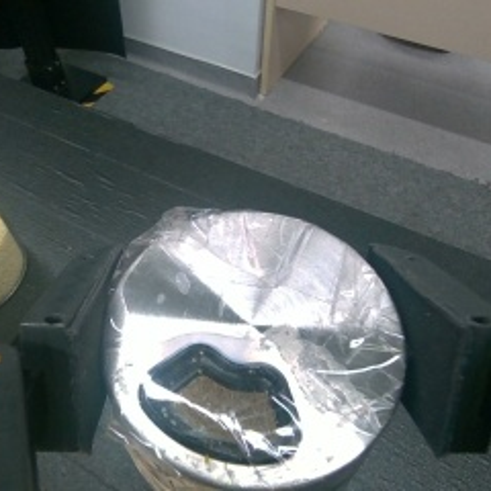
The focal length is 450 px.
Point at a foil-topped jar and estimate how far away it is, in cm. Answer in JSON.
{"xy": [254, 316], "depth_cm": 8.1}
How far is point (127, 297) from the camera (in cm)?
8.4
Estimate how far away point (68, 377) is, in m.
0.071
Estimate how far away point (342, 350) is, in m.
0.079
